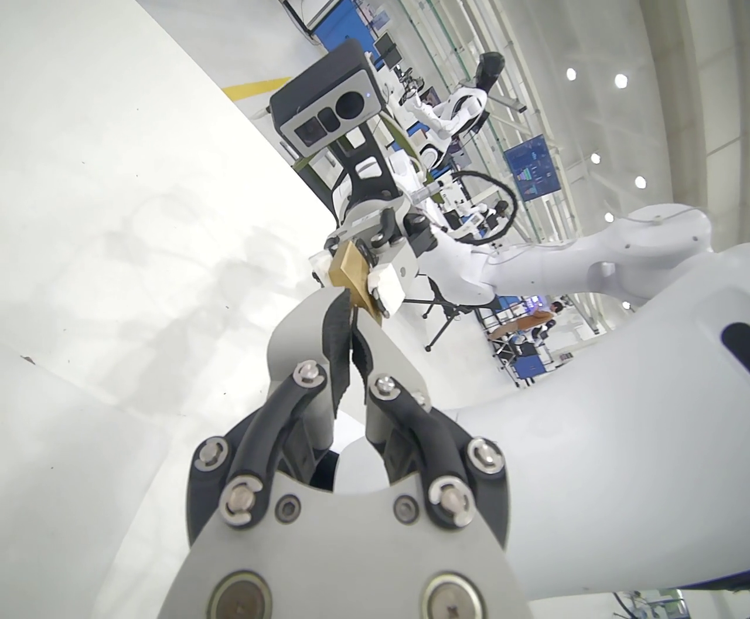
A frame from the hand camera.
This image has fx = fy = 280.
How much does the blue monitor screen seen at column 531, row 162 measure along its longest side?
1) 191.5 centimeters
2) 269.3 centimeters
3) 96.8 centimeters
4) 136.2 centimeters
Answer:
3)
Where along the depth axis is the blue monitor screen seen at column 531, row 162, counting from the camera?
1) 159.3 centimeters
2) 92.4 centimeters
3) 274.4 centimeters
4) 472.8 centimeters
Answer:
4)
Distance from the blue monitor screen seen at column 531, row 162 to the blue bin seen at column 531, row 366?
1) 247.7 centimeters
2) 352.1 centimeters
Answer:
2)
